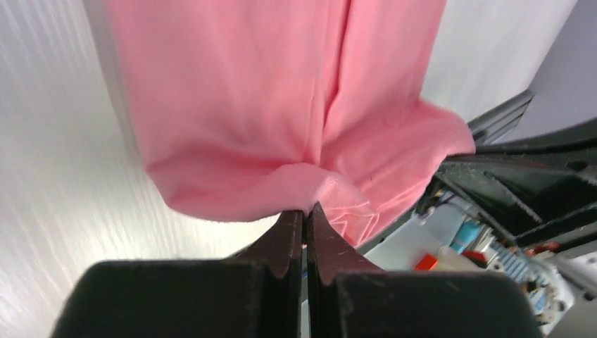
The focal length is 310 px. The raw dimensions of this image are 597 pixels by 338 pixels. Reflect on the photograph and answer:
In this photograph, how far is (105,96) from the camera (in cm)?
11.3

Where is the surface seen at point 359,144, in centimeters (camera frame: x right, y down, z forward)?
(4.1, -1.8, 22.2)

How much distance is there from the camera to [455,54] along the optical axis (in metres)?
0.28

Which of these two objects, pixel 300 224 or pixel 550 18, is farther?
pixel 550 18

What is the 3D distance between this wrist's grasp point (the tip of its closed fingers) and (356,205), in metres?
0.04

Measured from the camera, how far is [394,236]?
0.46 meters

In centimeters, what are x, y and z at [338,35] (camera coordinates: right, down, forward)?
(2.0, -7.7, 17.4)

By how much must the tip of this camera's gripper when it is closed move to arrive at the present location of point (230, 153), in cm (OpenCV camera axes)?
(-3.9, -2.8, 1.2)

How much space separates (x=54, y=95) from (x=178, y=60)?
44 mm

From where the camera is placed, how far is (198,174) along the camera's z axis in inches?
6.00

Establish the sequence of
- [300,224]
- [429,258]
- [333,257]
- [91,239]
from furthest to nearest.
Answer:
[429,258] → [91,239] → [300,224] → [333,257]

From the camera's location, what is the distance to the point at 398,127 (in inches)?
9.22

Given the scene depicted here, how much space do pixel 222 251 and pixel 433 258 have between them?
2.122 feet

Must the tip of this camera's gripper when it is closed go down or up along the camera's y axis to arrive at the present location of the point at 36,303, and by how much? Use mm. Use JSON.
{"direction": "down", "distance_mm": 43}

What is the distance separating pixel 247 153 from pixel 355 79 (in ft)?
0.28

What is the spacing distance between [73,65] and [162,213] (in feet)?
0.27

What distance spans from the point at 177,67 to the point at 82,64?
0.106ft

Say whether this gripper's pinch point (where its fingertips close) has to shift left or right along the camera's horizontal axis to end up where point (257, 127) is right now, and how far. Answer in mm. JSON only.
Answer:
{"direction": "left", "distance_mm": 25}

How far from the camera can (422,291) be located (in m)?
0.03

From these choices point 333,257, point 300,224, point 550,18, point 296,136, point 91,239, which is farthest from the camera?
point 550,18

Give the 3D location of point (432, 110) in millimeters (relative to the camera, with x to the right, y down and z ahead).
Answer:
(103, -47, 243)

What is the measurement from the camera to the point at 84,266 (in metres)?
0.15

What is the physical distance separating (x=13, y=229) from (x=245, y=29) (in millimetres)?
123

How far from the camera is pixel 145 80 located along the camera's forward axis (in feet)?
0.39

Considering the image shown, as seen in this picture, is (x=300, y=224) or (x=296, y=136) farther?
(x=296, y=136)

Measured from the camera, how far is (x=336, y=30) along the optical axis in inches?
6.75

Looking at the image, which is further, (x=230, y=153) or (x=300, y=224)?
(x=230, y=153)
